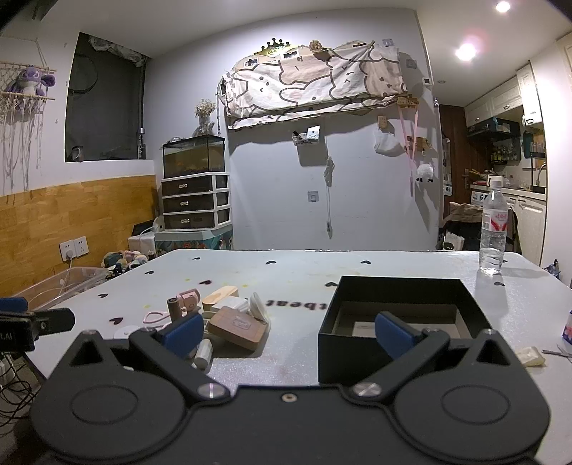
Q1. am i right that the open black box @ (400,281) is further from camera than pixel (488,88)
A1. No.

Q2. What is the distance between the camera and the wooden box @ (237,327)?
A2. Approximately 13.8 inches.

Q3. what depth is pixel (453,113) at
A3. Approximately 104.5 inches.

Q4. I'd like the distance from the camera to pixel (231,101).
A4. Approximately 49.7 inches.

